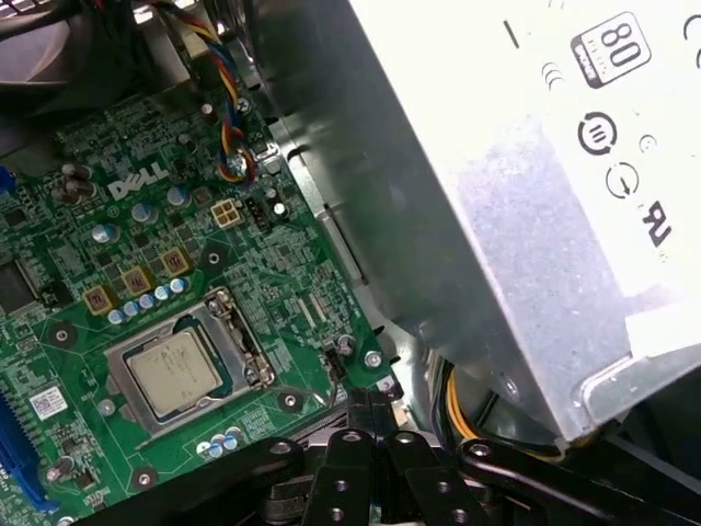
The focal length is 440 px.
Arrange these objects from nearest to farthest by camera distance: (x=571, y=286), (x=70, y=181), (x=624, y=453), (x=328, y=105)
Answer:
(x=571, y=286) < (x=328, y=105) < (x=70, y=181) < (x=624, y=453)

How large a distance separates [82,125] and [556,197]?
0.203 m

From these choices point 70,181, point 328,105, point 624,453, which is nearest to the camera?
point 328,105

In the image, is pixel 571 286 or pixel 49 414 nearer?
pixel 571 286

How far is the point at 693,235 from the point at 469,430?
5.00 inches

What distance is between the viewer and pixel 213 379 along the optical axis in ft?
0.641

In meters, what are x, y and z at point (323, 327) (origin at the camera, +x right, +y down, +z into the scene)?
(-0.012, 0.026, 0.206)

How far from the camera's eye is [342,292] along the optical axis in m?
0.207

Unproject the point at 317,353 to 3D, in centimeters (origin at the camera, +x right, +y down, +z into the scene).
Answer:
(-1.5, 3.9, 20.7)

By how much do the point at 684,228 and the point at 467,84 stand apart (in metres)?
0.042

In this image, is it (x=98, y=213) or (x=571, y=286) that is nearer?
(x=571, y=286)

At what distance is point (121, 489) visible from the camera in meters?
0.197

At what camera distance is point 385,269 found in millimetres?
152

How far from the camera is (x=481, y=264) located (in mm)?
65

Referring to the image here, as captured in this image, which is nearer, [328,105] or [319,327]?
[328,105]

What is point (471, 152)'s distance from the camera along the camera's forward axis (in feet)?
0.211

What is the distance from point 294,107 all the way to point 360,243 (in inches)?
2.36

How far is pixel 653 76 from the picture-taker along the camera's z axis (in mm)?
67

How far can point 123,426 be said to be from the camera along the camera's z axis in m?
0.197

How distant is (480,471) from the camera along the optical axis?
0.325 feet

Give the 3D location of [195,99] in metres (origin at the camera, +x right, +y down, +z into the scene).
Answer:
(-0.068, -0.076, 0.191)

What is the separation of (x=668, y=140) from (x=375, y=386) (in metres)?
0.165

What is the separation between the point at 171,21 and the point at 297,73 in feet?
0.262
